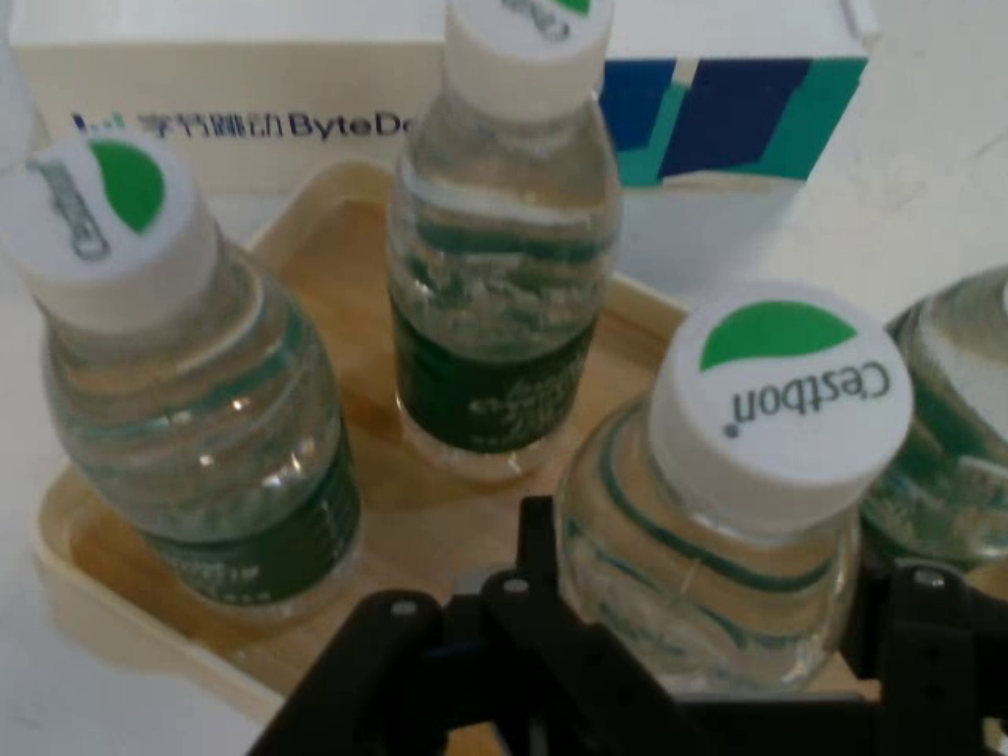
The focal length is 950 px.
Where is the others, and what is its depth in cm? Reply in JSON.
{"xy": [504, 238], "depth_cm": 21.5}
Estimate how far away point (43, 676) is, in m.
0.30
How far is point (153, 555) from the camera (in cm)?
31.6
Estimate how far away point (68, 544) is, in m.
0.32
